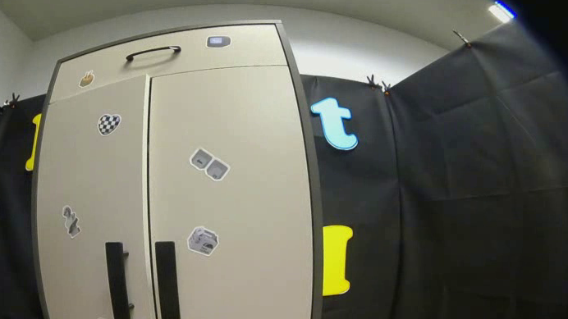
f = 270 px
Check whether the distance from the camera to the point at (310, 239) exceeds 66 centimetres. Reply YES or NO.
NO

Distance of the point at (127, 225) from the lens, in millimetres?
338 millimetres

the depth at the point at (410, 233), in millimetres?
1032 millimetres

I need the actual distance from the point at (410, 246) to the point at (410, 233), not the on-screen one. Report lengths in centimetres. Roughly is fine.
6 centimetres

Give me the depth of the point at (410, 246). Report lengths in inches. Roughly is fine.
40 inches

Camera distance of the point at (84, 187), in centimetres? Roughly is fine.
35 centimetres

